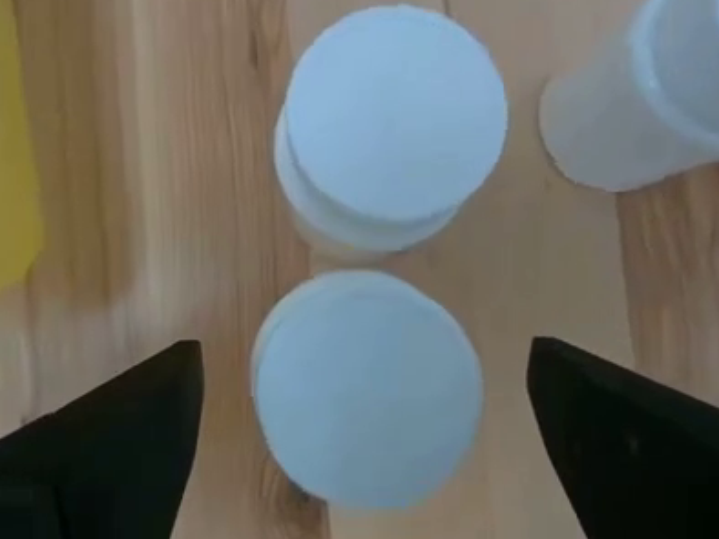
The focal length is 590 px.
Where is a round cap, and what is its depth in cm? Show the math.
Position in the image: (396, 105)
Edge pixels: (319, 36), (474, 191)
Size in the image = √((474 − 319)² + (191 − 36)²) = 219 px
True size ≈ 3.5 cm
Distance from the camera = focal length × true size ÷ size in the image = 590 × 3.5 ÷ 219 = 9.4 cm
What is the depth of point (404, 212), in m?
0.093
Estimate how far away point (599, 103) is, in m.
0.133
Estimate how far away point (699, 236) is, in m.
0.166
